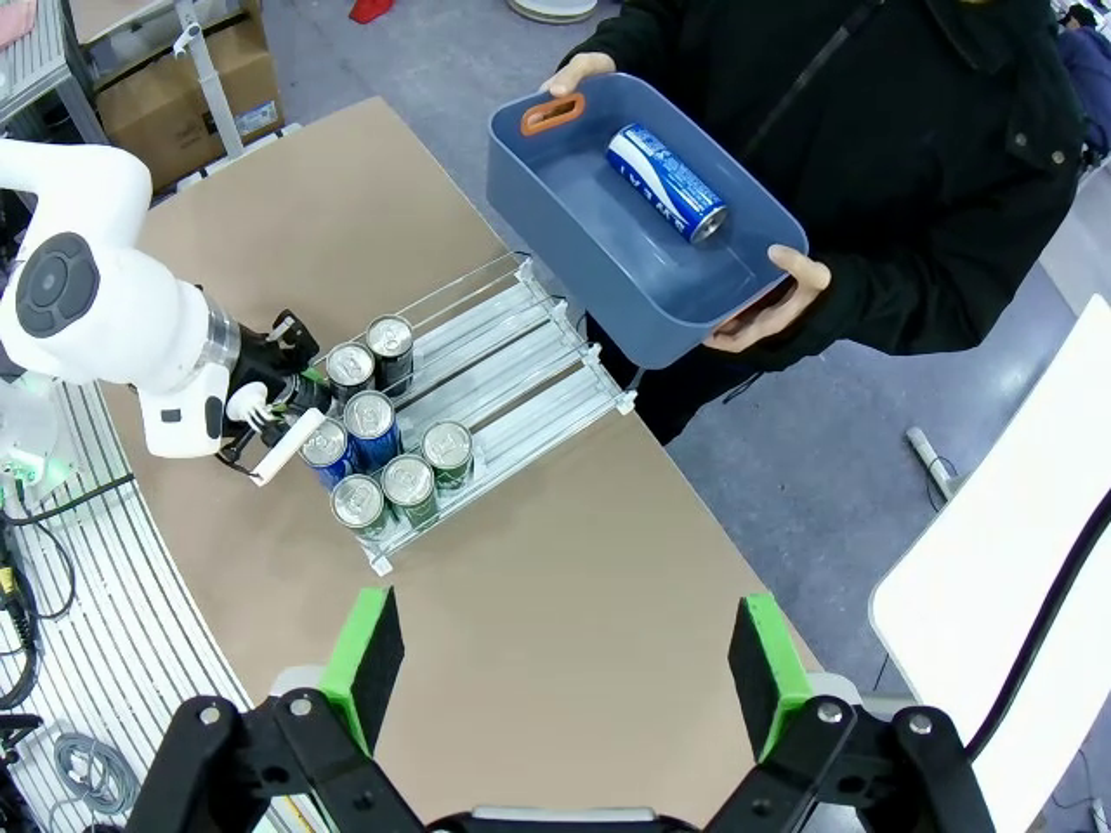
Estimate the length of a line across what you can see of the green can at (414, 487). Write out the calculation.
Real span: about 4.9 cm
Endpoints: (396, 506), (431, 470)
Span in pixels = sqrt((431 - 396)^2 + (506 - 470)^2) = 50 px
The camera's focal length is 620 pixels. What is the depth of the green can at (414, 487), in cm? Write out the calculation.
Depth = focal length * real span / span in pixels = 620 * 4.9 / 50 = 60.8 cm
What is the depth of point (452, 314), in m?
0.810
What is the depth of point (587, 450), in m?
0.777
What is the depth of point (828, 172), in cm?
55.0
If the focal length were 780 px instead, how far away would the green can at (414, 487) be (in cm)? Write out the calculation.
Depth = focal length * real span / span in pixels = 780 * 4.9 / 50 = 76.4 cm
